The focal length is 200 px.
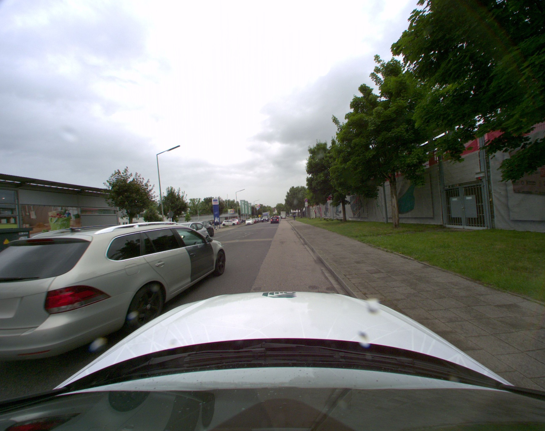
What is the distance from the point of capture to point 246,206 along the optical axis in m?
62.4

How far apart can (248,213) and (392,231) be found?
175ft

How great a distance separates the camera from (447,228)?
10032 mm

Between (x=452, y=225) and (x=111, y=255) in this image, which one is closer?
(x=111, y=255)

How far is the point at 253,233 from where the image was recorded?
60.1 ft

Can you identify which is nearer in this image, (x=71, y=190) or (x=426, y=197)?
(x=426, y=197)

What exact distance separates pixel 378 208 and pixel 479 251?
14.3m

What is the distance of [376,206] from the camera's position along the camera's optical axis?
61.8 ft

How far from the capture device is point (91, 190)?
1746 centimetres

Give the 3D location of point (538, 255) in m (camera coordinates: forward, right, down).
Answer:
(4.20, 5.40, 0.84)

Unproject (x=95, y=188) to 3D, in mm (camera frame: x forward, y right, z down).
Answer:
(16869, -14955, -2136)

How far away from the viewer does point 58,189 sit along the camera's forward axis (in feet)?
49.6

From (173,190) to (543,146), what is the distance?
3036cm

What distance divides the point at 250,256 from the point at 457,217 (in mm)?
10312

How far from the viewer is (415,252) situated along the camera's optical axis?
5711mm

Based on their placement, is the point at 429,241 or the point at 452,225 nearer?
the point at 429,241

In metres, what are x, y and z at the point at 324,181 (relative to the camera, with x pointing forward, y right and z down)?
(19.88, 4.75, -3.17)

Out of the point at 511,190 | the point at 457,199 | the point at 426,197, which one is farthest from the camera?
the point at 426,197

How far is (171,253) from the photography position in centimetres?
347

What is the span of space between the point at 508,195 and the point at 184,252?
1135 cm

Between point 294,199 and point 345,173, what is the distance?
50331 mm

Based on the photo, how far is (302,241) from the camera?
466 inches

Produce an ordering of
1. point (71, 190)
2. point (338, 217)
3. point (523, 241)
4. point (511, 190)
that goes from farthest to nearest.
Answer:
1. point (338, 217)
2. point (71, 190)
3. point (511, 190)
4. point (523, 241)
